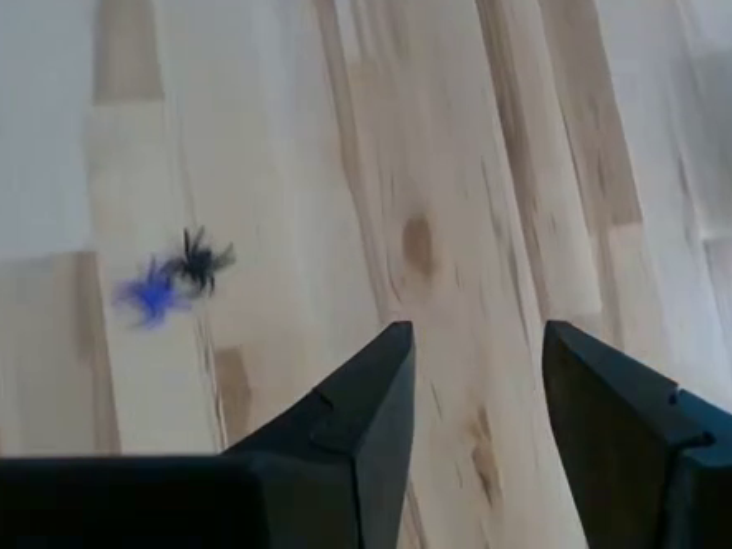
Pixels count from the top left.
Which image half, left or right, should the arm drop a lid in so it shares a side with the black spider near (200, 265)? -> Left.
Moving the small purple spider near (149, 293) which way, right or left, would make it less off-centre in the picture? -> Right.
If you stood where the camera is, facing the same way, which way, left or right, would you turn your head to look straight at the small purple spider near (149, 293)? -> Left.
